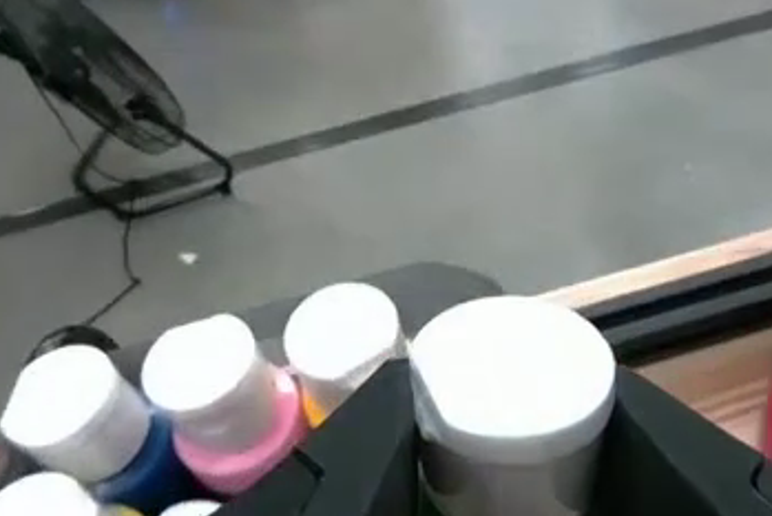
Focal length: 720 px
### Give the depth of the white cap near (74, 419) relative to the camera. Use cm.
15.8 centimetres

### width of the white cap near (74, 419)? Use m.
0.033 metres

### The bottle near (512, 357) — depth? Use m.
0.089 metres

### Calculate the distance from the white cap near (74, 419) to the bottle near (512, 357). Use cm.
11.5 centimetres

